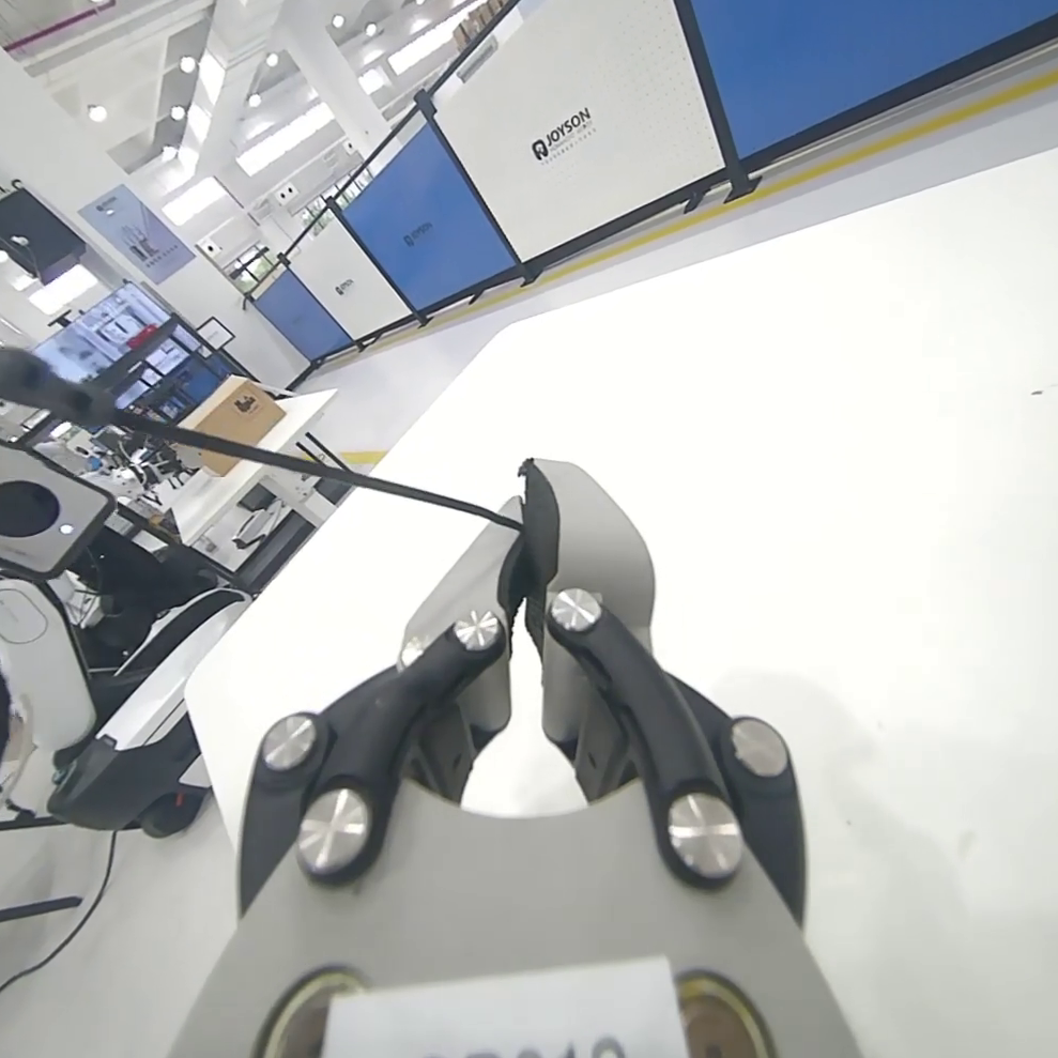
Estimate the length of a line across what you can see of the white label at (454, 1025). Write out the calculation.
Actual span ≈ 3.1 cm
Opposite edges: (327, 1025), (680, 1025)
Apparent span = 680 - 327 = 353 px
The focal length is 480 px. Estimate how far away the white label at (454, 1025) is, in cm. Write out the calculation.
Distance = focal length × actual span / apparent span = 480 × 3.1 / 353 = 4.2 cm
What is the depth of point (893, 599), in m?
0.180
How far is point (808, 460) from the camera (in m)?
0.243
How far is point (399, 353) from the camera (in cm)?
348.5
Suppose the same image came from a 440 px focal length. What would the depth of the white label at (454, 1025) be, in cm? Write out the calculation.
Distance = focal length × actual span / apparent span = 440 × 3.1 / 353 = 3.9 cm
